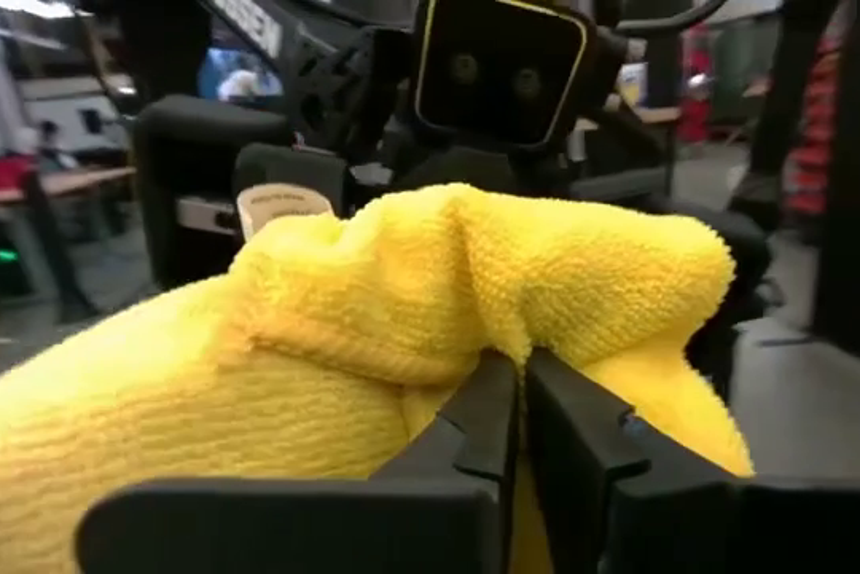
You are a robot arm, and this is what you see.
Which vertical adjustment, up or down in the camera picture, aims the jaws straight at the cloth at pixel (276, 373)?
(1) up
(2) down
1
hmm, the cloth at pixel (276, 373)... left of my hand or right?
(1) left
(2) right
1
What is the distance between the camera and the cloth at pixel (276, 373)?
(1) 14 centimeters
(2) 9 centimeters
2
